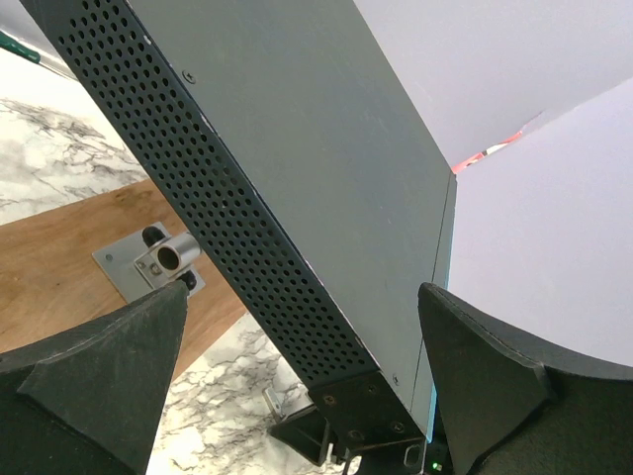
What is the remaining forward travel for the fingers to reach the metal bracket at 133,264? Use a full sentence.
For the fingertips to be even with the metal bracket at 133,264, the arm must advance 18.0 cm.
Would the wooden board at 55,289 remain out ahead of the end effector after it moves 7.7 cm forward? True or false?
True
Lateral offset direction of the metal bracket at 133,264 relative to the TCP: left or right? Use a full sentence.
Relative to the end effector, the metal bracket at 133,264 falls on the left.
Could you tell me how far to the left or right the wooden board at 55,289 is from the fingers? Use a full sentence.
The off-center distance of the wooden board at 55,289 from the gripper centerline is 24.7 cm to the left.
